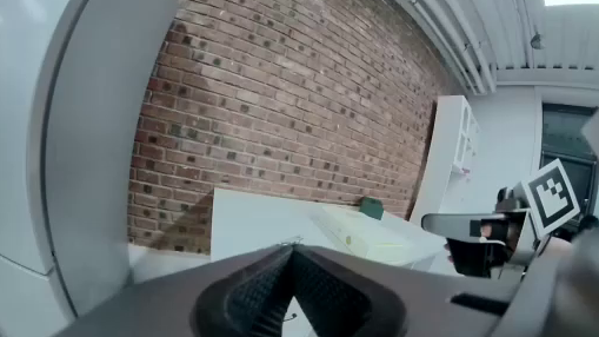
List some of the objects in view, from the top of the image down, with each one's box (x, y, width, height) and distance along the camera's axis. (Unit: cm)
white cabinet: [410, 95, 70, 131]; 129.8 cm
dark green box: [360, 197, 24, 23]; 100.9 cm

